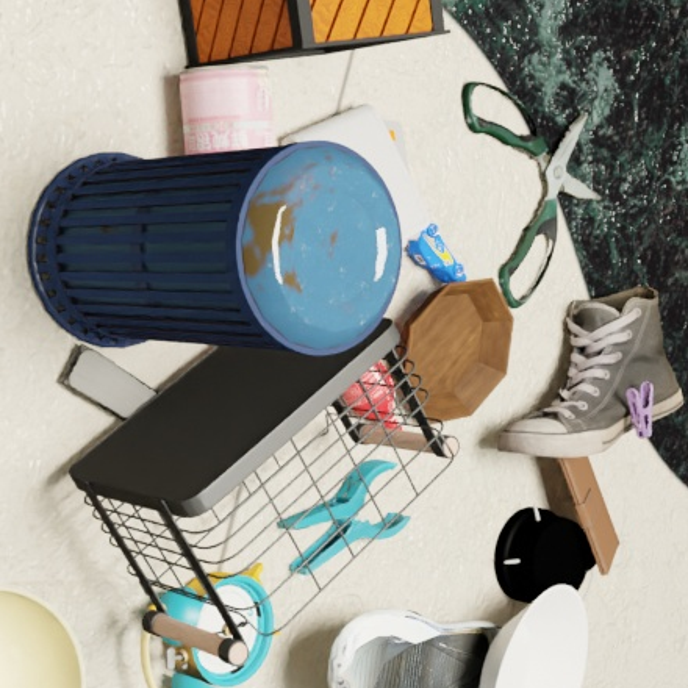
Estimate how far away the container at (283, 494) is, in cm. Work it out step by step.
Opposite edges: (69, 465), (450, 465)
Actual size across the line of sight: about 26.8 cm
Apparent size = 450 - 69 = 381 px
Focal length: about 1430 px
Depth = focal length * actual size / apparent size = 1430 * 26.8 / 381 = 100.6 cm
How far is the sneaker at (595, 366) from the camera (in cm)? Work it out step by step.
Opposite edges: (655, 291), (501, 449)
Actual size across the line of sight: about 20.1 cm
Apparent size = sqrt((655 - 501)^2 + (449 - 291)^2) = 221 px
Depth = focal length * actual size / apparent size = 1430 * 20.1 / 221 = 130.1 cm
